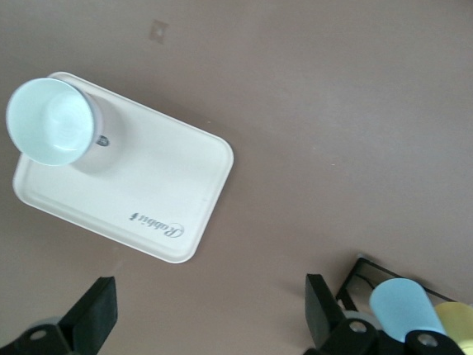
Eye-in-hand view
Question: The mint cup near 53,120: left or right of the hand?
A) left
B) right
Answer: A

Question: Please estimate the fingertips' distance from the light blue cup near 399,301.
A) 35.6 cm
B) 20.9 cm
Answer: A

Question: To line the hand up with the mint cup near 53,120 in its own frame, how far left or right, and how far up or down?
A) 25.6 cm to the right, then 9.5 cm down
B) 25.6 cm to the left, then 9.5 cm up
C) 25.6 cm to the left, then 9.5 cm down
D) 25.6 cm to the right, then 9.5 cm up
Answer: B

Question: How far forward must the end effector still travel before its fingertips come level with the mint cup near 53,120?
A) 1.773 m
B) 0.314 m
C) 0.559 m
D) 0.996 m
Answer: B

